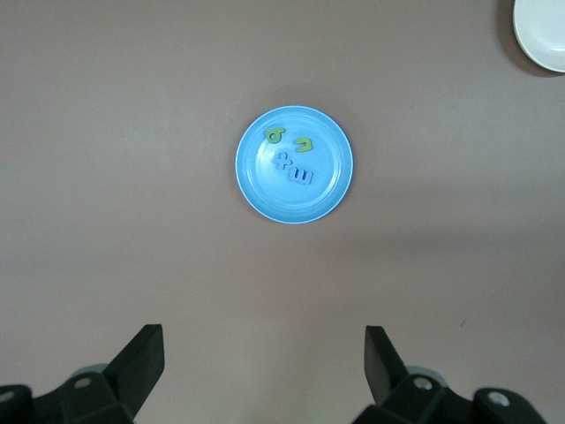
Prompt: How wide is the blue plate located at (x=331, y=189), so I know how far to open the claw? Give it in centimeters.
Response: 20.0 centimeters

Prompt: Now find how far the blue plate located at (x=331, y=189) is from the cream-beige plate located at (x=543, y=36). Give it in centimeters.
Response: 41.9 centimeters

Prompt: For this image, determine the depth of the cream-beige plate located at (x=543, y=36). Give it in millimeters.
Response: 551 millimeters

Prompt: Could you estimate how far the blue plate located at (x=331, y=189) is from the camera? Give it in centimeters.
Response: 59.9 centimeters

